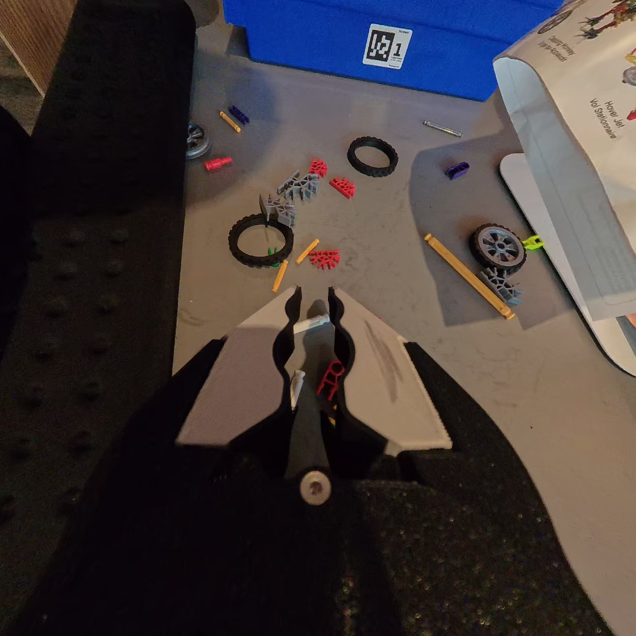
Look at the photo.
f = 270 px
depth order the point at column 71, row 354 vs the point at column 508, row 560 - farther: the point at column 71, row 354
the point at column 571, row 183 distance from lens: 6.5 in
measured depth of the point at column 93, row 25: 8.9 in
